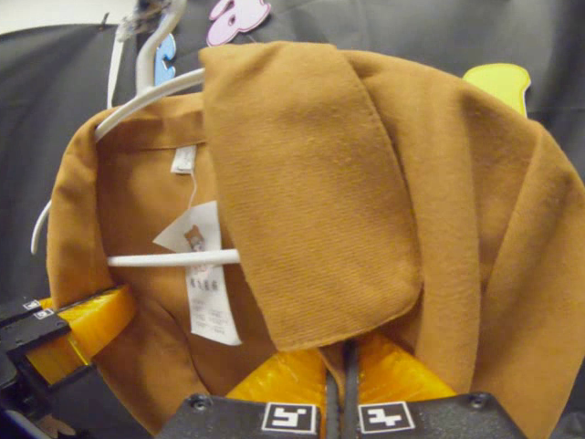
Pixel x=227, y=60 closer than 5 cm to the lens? No
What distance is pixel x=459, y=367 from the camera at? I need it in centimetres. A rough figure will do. Its depth is about 8 cm.
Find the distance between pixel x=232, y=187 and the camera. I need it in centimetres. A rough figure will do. About 9 cm.
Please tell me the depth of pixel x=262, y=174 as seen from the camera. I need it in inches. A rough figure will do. Somewhere near 4 in.
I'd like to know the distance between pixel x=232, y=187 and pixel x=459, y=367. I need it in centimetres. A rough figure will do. Around 11 cm, point to point.
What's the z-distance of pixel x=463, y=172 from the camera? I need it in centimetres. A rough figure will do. It's 8 cm away.
